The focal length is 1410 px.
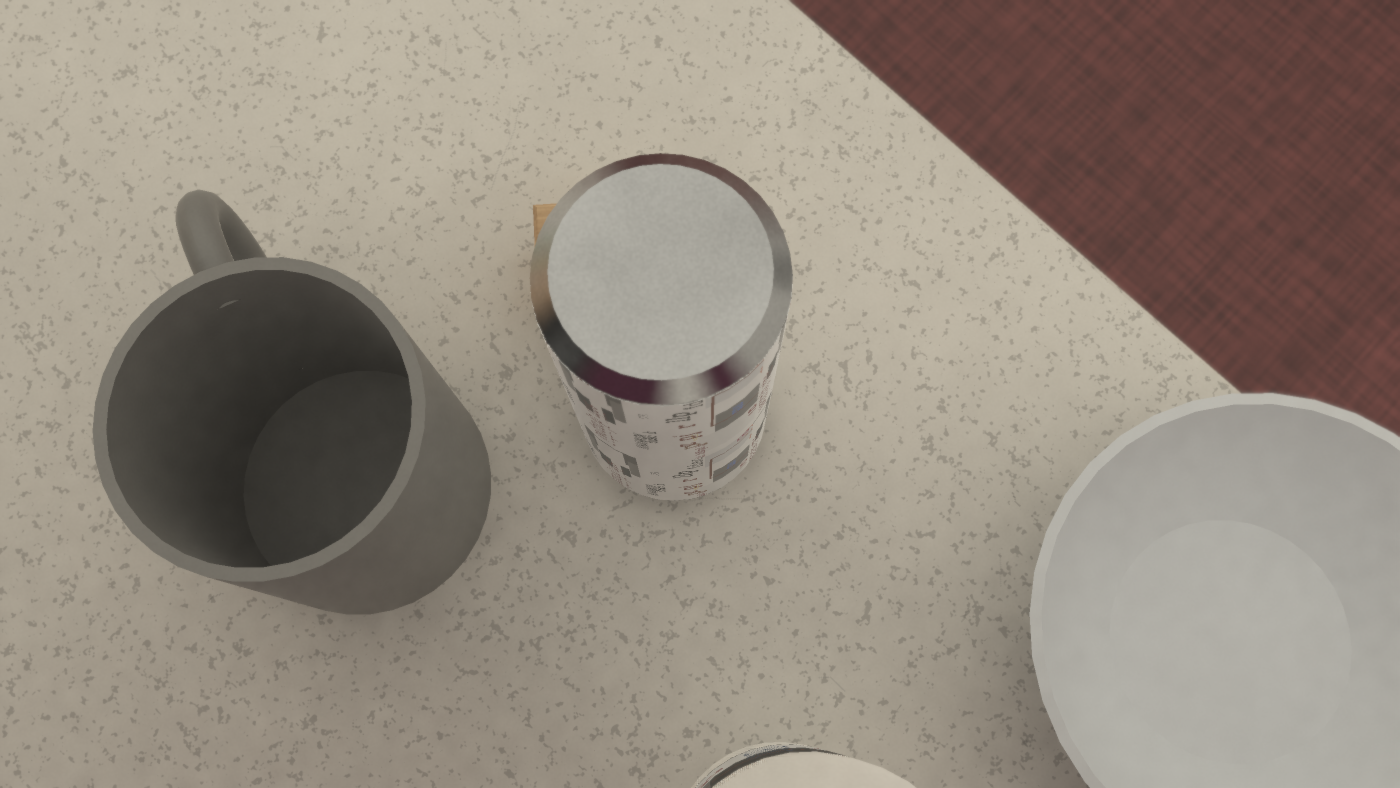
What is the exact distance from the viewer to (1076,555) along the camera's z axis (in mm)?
382

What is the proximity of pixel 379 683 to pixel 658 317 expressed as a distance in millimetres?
171

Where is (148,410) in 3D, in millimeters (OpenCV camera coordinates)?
(-130, 4, 331)

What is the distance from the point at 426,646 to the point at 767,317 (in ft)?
0.561

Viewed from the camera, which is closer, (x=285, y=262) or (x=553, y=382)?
(x=285, y=262)

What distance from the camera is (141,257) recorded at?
42.1 cm

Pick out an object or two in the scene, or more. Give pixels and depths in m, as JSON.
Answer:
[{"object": "mug", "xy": [286, 431], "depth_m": 0.405}, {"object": "can", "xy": [665, 318], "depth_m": 0.277}]

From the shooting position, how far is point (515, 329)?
1.365 ft

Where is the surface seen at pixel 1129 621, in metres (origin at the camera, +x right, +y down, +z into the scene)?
(0.120, 0.063, 0.392)

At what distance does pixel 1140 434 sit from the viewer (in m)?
0.371

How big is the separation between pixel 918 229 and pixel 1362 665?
0.174 m

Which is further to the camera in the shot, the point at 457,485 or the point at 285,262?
the point at 457,485

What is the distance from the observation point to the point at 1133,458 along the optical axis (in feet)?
1.243

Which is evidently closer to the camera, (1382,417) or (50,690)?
(50,690)

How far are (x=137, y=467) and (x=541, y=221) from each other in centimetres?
12.8

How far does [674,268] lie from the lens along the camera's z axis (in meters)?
0.280

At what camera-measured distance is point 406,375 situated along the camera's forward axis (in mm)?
405

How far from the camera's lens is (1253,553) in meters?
0.397
